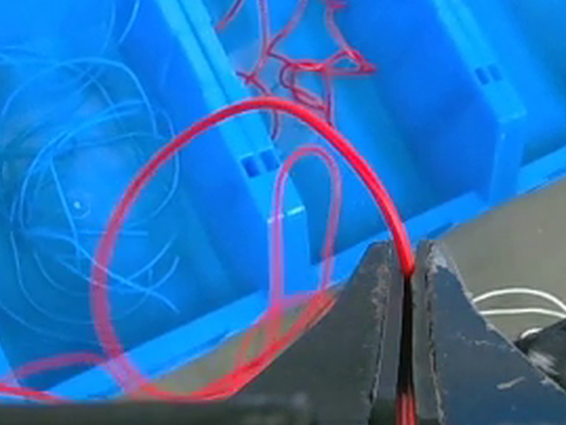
Q1. So how far away from us is the spot at (125, 274) in this picture? Use a full sentence.
A1. From the lens, the spot at (125, 274) is about 19.8 inches away.

Q2. Depth reading at the spot at (314, 186)? Use a full sentence.
A2. From the look of it, the spot at (314, 186) is 21.5 inches from the camera.

Q3. How far does the spot at (106, 184) lie from the point of view of this shot? Use a full sentence.
A3. The spot at (106, 184) has a depth from the camera of 20.4 inches.

Q4. Estimate how far from the lens the spot at (478, 293) is. Use a full sentence.
A4. Measured from the camera, the spot at (478, 293) is 21.7 inches away.

Q5. Distance of the spot at (68, 266) from the lens? Tell me briefly.
A5. The spot at (68, 266) is at a depth of 19.6 inches.

Q6. checking depth order, the spot at (346, 28) or the spot at (421, 318) nearer the camera? Use a full sentence.
A6. Comparing the spot at (346, 28) with the spot at (421, 318), the nearer to the camera is the spot at (421, 318).

